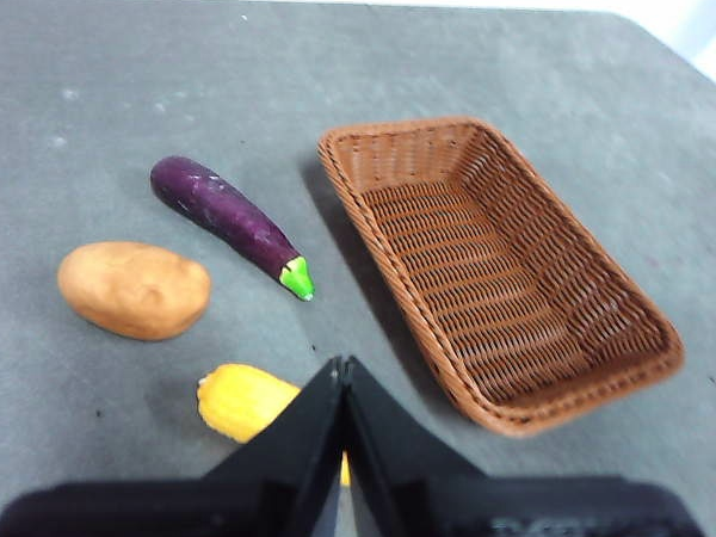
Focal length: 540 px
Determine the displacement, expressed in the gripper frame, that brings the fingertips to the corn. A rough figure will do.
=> left by 6 centimetres, down by 12 centimetres and forward by 15 centimetres
